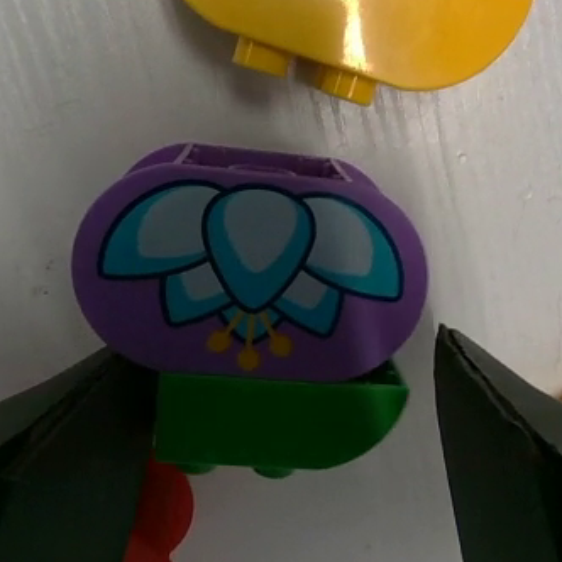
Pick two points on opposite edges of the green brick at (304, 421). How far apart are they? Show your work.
Physical span ~ 4.4 cm
Edge pixels: (155, 429), (400, 416)
Apparent span = sqrt((400 - 155)**2 + (429 - 416)**2) = 245 px
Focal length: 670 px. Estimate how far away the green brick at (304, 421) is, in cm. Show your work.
Depth = focal length * physical span / apparent span = 670 * 4.4 / 245 = 12.0 cm
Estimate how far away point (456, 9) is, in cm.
10.7
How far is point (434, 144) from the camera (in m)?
0.145
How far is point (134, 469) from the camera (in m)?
0.128
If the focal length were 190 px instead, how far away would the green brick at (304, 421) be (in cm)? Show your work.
Depth = focal length * physical span / apparent span = 190 * 4.4 / 245 = 3.4 cm
